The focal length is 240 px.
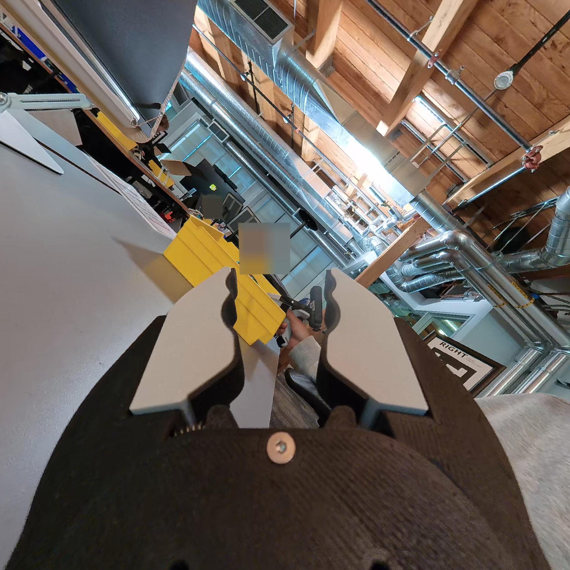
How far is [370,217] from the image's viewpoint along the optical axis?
15.992 feet

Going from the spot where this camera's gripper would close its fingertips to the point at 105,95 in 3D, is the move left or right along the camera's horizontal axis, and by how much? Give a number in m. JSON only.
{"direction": "left", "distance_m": 0.239}

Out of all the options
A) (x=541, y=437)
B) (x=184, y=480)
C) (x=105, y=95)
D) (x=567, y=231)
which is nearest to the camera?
(x=184, y=480)

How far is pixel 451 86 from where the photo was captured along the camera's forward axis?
235.7 cm

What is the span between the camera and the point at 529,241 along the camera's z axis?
2.56 metres

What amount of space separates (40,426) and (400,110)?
340.7cm

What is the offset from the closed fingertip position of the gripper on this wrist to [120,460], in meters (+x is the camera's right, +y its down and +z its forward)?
(-0.034, 0.047, -0.093)

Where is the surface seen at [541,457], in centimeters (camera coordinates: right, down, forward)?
(26.3, 17.7, 24.5)

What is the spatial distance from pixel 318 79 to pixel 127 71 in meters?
3.04

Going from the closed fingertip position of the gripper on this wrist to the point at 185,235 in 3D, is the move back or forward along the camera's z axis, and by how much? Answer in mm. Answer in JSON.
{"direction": "forward", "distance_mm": 353}

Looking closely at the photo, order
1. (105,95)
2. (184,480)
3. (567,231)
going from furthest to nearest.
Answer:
(567,231)
(105,95)
(184,480)

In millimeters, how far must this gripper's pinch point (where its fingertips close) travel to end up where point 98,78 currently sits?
380

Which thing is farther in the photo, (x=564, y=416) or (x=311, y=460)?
(x=564, y=416)

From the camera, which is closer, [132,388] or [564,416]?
[132,388]

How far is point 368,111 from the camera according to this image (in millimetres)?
3202

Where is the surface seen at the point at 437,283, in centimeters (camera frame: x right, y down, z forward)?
(224.6, -1.5, 352.4)

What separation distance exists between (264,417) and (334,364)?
272 mm

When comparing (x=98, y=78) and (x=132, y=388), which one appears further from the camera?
(x=98, y=78)

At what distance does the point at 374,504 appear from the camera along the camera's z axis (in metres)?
0.04

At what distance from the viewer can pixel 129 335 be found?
212mm

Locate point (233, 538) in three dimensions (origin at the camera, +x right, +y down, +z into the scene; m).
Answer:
(-0.008, 0.041, 0.039)

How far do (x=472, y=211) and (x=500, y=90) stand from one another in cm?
131.2

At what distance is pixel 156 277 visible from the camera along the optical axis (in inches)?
14.56

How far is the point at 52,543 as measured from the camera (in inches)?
1.63

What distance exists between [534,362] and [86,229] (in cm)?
379.5

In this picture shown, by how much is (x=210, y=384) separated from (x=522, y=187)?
12.135ft

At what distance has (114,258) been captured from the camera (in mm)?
306
